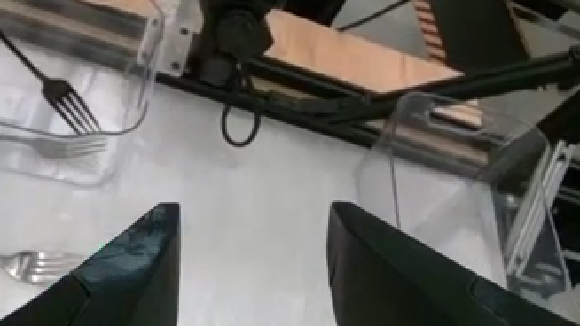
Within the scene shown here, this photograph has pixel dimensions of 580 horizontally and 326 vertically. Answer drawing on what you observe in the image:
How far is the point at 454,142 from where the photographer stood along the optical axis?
69.0 centimetres

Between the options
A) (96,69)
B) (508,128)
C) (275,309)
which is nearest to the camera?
(275,309)

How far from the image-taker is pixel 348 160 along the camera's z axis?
25.92 inches

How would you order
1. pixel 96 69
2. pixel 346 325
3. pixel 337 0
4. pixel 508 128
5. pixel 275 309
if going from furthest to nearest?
pixel 337 0 > pixel 508 128 > pixel 96 69 > pixel 275 309 > pixel 346 325

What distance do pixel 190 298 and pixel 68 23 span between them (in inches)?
12.53

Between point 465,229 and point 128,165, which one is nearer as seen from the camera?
point 128,165

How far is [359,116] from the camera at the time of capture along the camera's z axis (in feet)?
2.115

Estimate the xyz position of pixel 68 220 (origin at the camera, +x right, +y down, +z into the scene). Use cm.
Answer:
(-19.8, 5.2, 49.3)

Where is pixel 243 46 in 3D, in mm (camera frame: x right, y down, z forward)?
(-47, -116, 571)

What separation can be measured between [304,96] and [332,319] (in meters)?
0.259

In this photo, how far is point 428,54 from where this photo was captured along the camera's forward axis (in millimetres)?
2211

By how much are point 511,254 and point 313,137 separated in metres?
0.245

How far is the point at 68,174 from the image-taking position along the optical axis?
51.5 centimetres

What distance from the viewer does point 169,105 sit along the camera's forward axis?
604 mm

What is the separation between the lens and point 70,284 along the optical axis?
0.071 metres

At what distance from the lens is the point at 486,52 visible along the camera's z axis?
7.734ft

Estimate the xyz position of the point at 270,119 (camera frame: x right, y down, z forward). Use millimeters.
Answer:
(-23, -49, 646)

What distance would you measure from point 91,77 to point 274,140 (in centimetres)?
20.8

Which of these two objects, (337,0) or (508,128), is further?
(337,0)

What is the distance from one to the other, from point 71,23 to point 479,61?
1.977m

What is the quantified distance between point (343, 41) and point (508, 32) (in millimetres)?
1940

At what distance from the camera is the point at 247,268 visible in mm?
540

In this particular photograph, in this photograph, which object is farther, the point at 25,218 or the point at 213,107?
the point at 213,107
